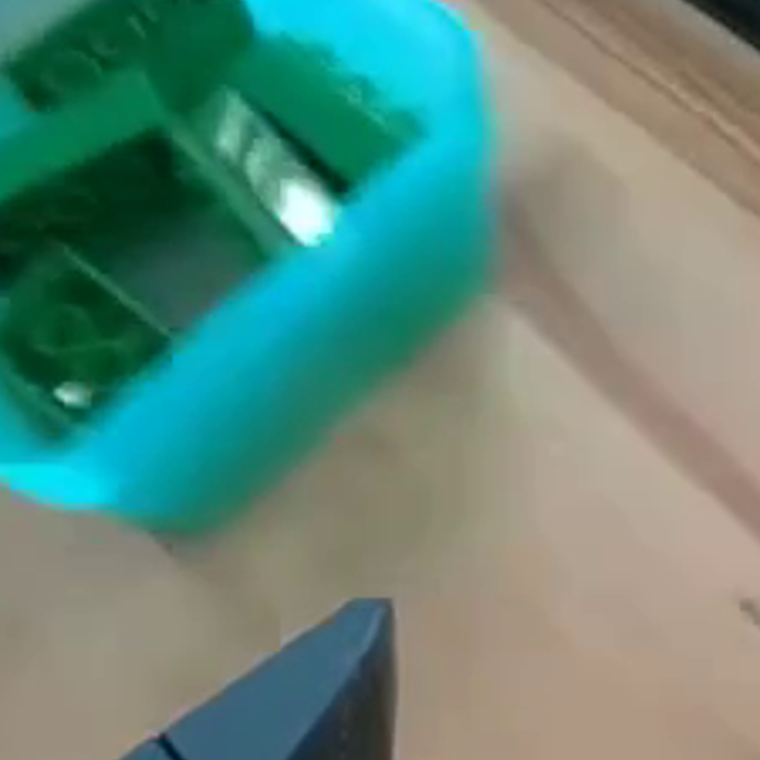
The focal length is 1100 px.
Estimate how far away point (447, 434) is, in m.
0.257
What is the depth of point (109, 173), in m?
0.274
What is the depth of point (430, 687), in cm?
23.4
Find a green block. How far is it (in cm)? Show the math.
Pixel: (329, 109)
Edges: (292, 137), (349, 75)
Size in pixels = √((349 - 292)² + (137 - 75)²) = 84 px
True size ≈ 2.1 cm
Distance from the camera = focal length × true size / size in pixels = 1100 × 2.1 / 84 = 27.5 cm
